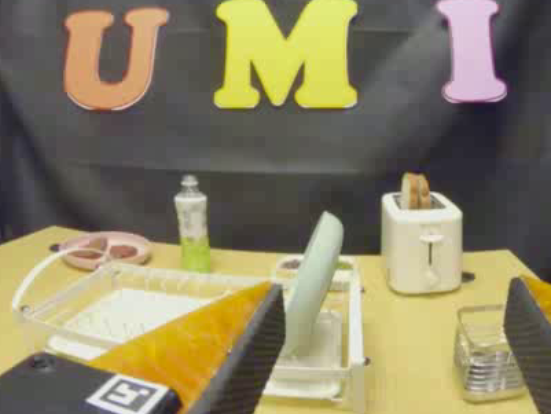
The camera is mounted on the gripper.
From the camera, how far is the white toaster seen at <421, 241>? Report lengths in centimetres. Leave out the unit.
68.6
the depth at the pink dish seen at <106, 249>? Report lengths in centimetres. Leave out the unit.
93.1
How much further away from here is the point at <507, 156> than the white dish rack seen at <154, 303>? Report lengths in centimetres. Leave out the unit.
30.0
What's the distance between the point at <345, 118> and the white toaster seen at <421, 241>? Report lengths in centimetres. Leave out the unit.
46.1
Given the point at <345, 118> and the point at <341, 374>, return the one closer to the camera.
point at <341, 374>
